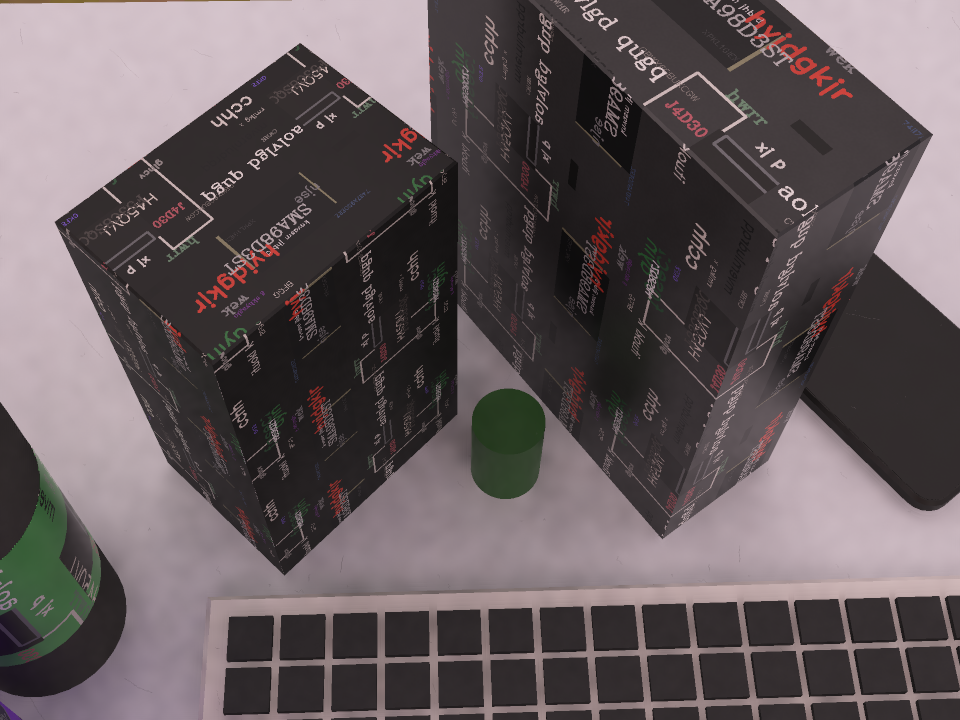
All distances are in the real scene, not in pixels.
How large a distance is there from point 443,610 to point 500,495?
2.22 inches

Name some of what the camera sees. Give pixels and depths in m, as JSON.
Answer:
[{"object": "box", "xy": [662, 218], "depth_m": 0.361}]

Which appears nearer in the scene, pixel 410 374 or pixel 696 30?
pixel 696 30

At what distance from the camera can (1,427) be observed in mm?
358

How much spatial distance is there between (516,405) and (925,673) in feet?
0.581

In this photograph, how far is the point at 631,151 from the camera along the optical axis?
0.356m

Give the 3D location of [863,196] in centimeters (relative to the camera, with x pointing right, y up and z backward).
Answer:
(10.2, 4.4, -33.8)

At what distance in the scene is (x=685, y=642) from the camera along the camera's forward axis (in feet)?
1.510

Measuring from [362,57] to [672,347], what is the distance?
0.946 ft

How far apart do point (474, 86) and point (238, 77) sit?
23.0 centimetres

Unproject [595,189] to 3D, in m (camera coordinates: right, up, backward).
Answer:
(0.035, 0.052, -0.386)

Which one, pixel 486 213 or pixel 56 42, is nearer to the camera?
pixel 486 213

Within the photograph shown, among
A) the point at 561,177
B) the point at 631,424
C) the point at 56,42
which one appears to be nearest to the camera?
the point at 561,177

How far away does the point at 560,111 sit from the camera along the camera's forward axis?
37.8cm

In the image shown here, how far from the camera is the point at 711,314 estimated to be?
14.47 inches

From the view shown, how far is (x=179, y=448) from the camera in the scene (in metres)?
0.468

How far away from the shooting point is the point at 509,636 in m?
0.460

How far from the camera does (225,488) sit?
45.4 cm
